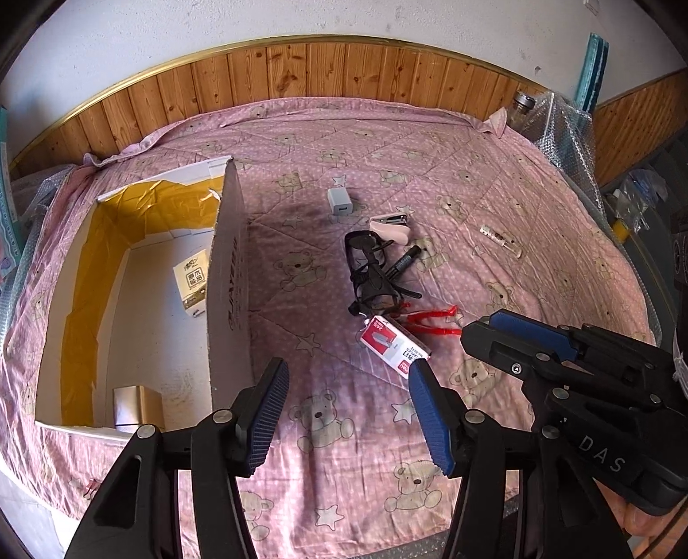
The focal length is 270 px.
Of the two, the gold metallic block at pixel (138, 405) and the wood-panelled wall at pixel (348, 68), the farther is the wood-panelled wall.
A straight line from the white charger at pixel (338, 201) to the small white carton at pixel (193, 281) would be 23.3 centimeters long.
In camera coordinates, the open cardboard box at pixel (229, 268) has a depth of 23.8 centimeters.
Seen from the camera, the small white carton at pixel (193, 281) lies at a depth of 29.5 centimeters.
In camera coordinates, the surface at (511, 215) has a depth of 44.2 centimeters.
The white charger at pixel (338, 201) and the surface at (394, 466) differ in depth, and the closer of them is the surface at (394, 466).
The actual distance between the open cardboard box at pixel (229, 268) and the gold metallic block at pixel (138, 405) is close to 17.1 centimeters.
